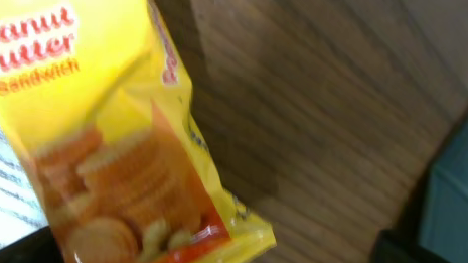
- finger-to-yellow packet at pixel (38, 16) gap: 7.3 cm
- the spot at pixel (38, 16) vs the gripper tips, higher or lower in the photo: higher
